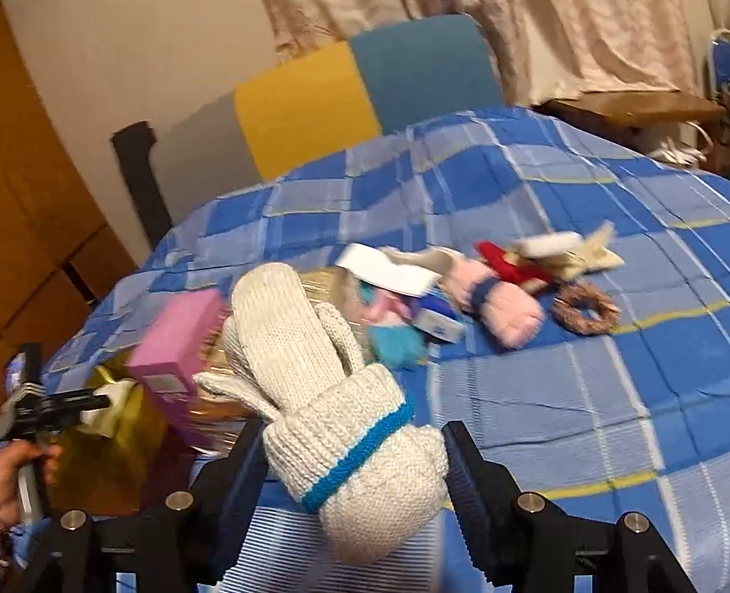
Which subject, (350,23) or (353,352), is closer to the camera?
(353,352)

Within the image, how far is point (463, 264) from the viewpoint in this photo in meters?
0.40

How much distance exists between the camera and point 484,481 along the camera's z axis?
8.0cm

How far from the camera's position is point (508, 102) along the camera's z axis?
3.331ft

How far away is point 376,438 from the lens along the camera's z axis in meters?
0.10

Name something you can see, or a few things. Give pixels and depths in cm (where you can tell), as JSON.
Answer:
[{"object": "pink box", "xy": [176, 352], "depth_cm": 27.0}, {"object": "pink sock", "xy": [505, 306], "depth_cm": 33.0}, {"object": "cream knit mitten", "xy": [323, 389], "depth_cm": 11.0}, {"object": "braided ring", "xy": [584, 312]}]

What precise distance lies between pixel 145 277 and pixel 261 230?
0.39 meters

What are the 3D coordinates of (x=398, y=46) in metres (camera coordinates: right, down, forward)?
(0.098, -0.715, 0.907)

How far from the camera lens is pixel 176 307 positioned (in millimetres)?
327

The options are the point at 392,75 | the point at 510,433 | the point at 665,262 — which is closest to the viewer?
the point at 510,433

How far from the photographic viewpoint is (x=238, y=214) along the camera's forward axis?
2.713 ft

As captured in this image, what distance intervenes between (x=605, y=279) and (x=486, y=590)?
33.1 cm

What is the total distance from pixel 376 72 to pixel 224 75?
58.3 centimetres

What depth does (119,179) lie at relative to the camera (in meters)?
1.33

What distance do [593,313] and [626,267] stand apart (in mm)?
92

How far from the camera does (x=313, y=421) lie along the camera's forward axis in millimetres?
98

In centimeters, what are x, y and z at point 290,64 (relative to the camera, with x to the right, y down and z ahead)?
(-21.7, -70.6, 97.8)

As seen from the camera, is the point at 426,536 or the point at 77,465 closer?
the point at 426,536
